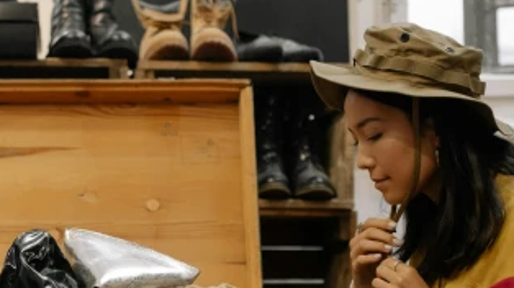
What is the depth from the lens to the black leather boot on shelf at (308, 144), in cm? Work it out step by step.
Opposite edges: (295, 99), (315, 200)
Real span across the line of sight ≈ 26.7 cm
Apparent span = √((315 − 295)² + (200 − 99)²) = 103 px
Focal length ≈ 1090 px
Distance from the camera = focal length × real span ÷ apparent span = 1090 × 26.7 ÷ 103 = 282.6 cm
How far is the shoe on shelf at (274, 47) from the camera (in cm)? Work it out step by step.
Opposite edges: (236, 50), (320, 50)
Real span across the line of sight ≈ 21.6 cm
Apparent span = 320 − 236 = 84 px
Distance from the camera = focal length × real span ÷ apparent span = 1090 × 21.6 ÷ 84 = 280.3 cm
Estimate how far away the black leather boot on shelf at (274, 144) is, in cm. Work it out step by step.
Opposite edges: (267, 90), (274, 198)
Real span across the line of sight ≈ 28.7 cm
Apparent span = √((274 − 267)² + (198 − 90)²) = 108 px
Distance from the camera = focal length × real span ÷ apparent span = 1090 × 28.7 ÷ 108 = 289.7 cm
